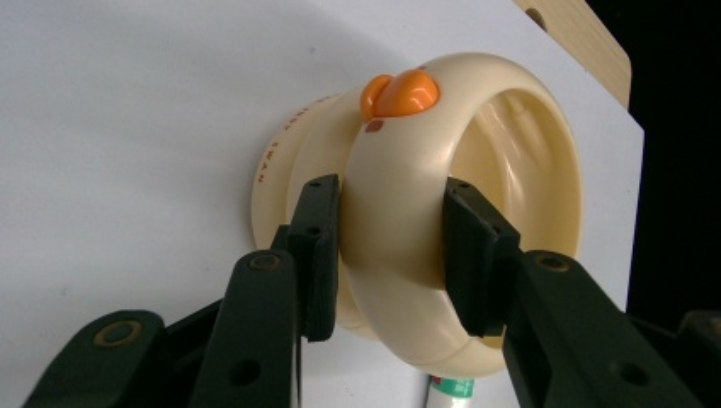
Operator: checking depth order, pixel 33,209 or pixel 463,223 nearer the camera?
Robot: pixel 463,223
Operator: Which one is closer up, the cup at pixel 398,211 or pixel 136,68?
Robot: cup at pixel 398,211
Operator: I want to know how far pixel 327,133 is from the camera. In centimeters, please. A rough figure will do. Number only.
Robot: 12
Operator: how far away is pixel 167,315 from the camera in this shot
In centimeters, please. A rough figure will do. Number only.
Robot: 14
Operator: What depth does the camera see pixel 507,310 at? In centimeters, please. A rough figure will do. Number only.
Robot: 8
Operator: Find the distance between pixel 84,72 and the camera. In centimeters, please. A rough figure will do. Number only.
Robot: 12
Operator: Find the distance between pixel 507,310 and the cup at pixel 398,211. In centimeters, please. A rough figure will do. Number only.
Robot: 3
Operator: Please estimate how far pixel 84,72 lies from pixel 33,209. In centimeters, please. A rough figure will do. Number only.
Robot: 5
